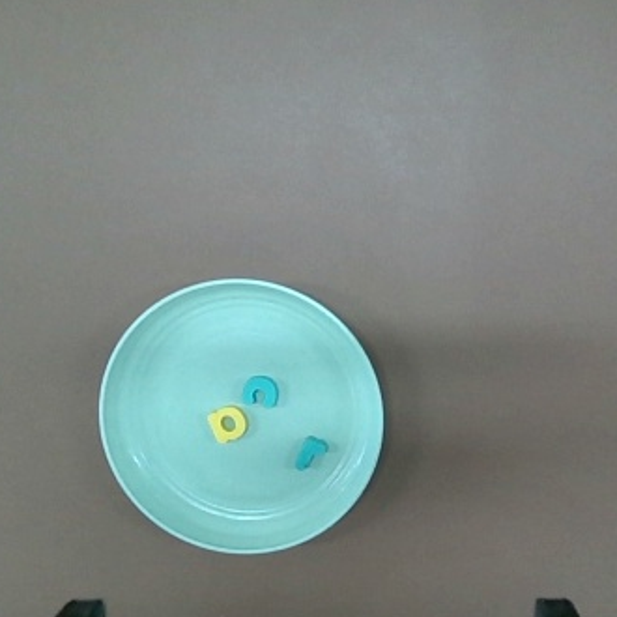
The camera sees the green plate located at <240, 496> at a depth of 53.1 cm.
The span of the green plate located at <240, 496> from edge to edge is 19.6 cm.
